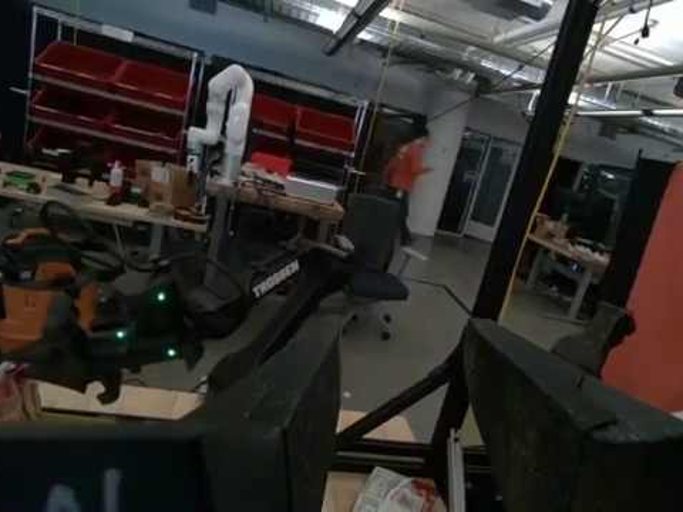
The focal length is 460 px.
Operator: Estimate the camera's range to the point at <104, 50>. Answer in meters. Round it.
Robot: 4.38
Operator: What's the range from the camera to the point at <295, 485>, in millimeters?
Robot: 63
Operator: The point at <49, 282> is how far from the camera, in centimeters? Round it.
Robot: 222
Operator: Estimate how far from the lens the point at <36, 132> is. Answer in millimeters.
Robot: 3941
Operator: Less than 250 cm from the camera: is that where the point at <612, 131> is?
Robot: No.
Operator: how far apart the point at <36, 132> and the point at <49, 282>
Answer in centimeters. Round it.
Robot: 237
